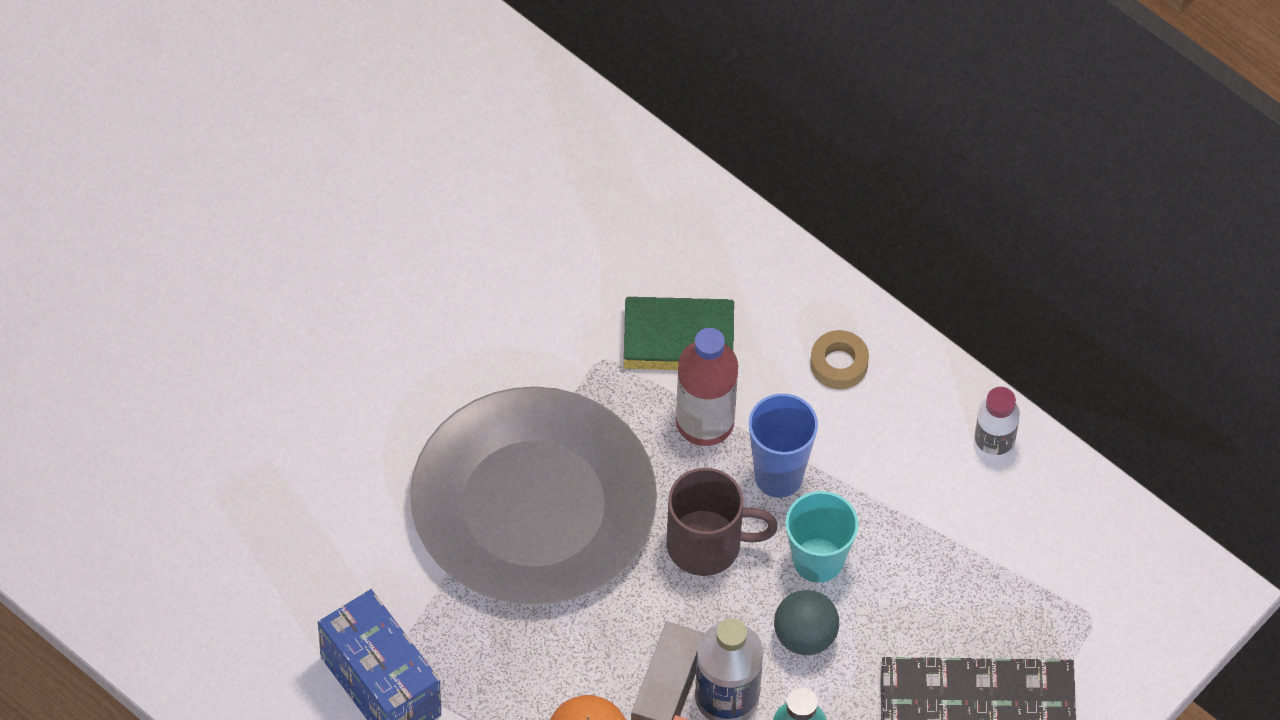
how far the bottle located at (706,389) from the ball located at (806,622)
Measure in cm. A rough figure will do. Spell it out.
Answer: Twenty-six centimetres.
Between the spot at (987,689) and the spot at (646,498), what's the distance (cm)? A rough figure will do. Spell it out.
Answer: Forty-one centimetres.
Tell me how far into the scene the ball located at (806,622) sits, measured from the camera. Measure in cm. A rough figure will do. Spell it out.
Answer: Five hundred twenty-six centimetres.
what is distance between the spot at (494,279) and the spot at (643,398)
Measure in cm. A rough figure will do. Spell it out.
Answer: Twenty-one centimetres.
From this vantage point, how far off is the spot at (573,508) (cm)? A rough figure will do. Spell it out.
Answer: Five hundred thirty-eight centimetres.
